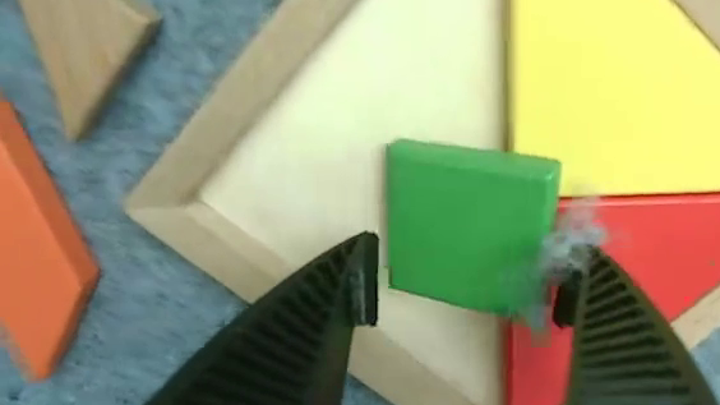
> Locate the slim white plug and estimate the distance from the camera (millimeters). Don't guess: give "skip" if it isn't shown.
skip
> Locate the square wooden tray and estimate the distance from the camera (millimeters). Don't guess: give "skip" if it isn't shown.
(291, 47), 114 mm
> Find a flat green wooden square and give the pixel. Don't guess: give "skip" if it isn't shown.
(471, 221)
